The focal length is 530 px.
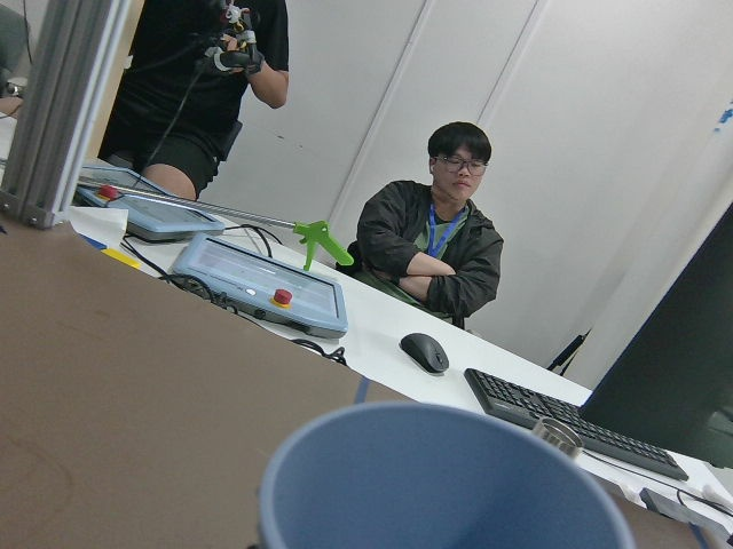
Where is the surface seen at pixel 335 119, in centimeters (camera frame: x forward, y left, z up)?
(242.3, 15.1, 70.2)

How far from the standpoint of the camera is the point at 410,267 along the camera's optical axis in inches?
61.41

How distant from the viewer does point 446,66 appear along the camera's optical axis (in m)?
2.32

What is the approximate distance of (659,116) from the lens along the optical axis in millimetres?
2304

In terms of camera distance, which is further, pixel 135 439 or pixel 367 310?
pixel 367 310

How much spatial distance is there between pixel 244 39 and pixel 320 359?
992mm

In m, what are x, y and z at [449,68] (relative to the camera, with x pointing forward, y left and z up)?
(2.323, -0.358, 0.900)

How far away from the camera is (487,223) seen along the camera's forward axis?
67.95 inches

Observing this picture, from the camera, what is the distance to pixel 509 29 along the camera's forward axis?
2.27 m

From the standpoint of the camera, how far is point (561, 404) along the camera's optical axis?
1038 millimetres

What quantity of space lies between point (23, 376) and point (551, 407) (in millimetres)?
881

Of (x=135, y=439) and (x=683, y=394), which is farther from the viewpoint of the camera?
(x=683, y=394)

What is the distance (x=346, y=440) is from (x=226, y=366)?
0.34 m

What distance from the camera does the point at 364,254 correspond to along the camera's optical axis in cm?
161.4

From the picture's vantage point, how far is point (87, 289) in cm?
49.7

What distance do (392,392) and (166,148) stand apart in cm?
114.5

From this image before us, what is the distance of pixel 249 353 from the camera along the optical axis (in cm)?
52.0

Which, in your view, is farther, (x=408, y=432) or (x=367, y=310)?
(x=367, y=310)

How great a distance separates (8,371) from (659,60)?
8.531ft

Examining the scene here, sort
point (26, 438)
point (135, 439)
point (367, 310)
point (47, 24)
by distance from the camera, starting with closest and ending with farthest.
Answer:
point (26, 438) → point (135, 439) → point (47, 24) → point (367, 310)

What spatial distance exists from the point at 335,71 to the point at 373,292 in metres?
1.48

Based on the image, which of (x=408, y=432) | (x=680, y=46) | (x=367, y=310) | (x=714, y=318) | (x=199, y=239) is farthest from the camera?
(x=680, y=46)

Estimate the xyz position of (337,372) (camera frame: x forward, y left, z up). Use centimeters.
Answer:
(56.5, 3.3, -10.6)
